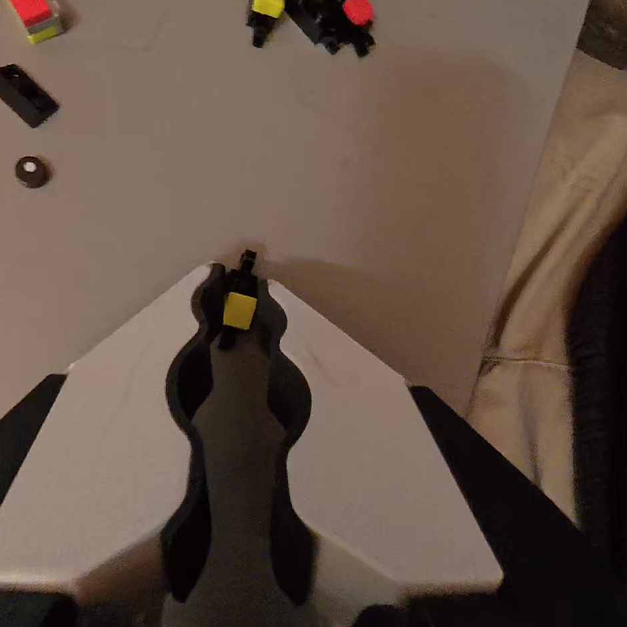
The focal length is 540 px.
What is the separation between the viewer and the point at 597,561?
2.81 inches

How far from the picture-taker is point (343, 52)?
0.180m

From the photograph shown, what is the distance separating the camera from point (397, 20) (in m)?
0.190

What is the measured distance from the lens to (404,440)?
8.6 centimetres

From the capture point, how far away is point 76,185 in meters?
0.142

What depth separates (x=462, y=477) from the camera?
0.080m

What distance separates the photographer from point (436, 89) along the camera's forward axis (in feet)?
0.627

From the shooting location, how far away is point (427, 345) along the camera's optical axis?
174 millimetres

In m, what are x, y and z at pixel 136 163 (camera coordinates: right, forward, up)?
(-0.052, 0.149, 0.042)

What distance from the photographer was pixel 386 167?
0.587 feet
